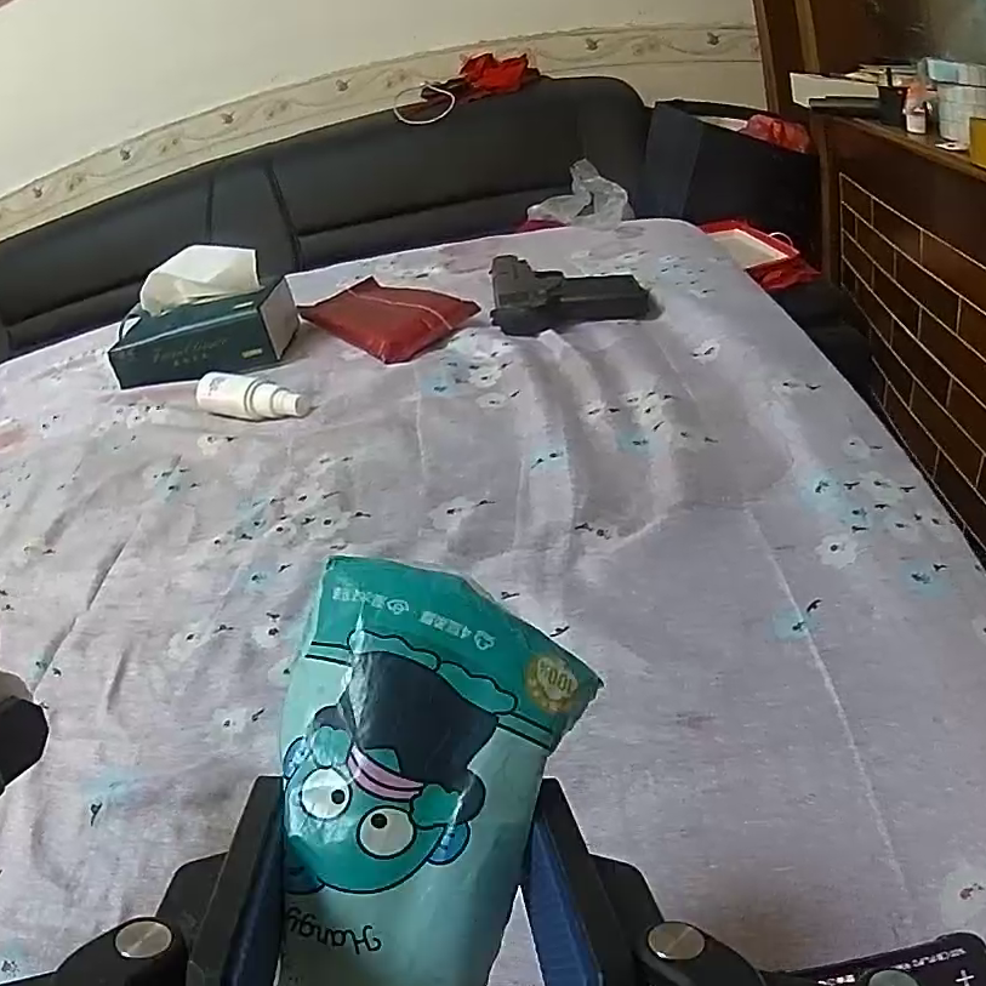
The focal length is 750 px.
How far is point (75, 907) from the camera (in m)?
0.230
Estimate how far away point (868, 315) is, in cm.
92.9
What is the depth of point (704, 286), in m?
0.503
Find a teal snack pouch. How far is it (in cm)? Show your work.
Pixel: (429, 706)
Opposite edges: (283, 781), (521, 870)
Size in pixels = √((521 - 283)² + (870 - 781)²) = 254 px
True size ≈ 4.0 cm
Distance from the camera = focal length × true size / size in pixels = 750 × 4.0 / 254 = 11.8 cm
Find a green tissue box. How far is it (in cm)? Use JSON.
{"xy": [248, 328], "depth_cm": 54.0}
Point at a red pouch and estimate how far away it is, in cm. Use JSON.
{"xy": [397, 323], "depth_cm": 52.8}
